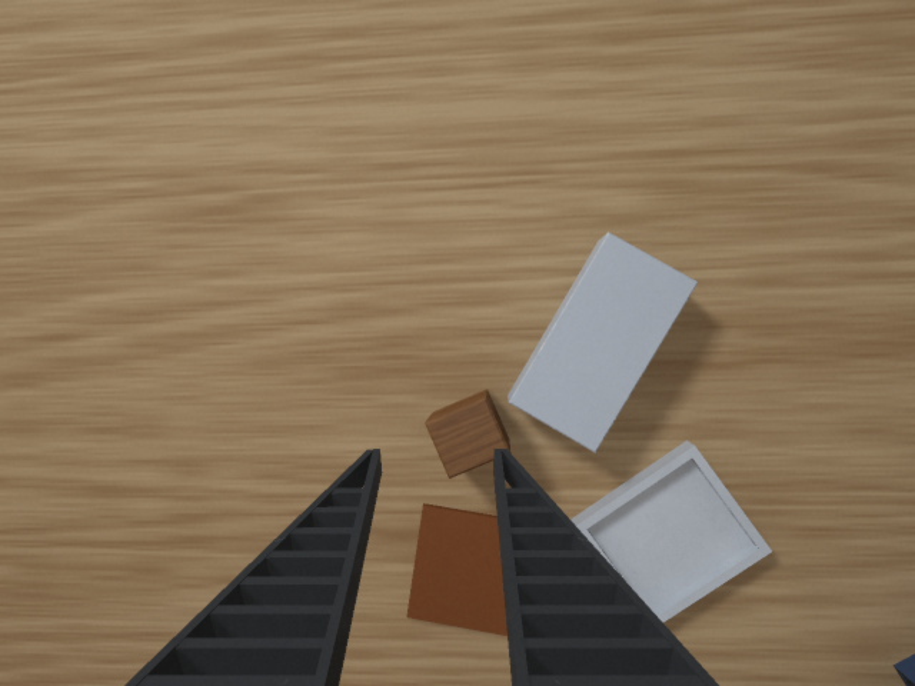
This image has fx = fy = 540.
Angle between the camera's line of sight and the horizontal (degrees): 85
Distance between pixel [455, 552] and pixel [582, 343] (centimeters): 14.9
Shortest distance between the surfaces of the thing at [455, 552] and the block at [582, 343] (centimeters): 5.8
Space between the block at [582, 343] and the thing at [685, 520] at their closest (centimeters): 3.4
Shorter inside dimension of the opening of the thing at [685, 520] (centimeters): 6.4
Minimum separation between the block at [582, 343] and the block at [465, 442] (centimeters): 0.9
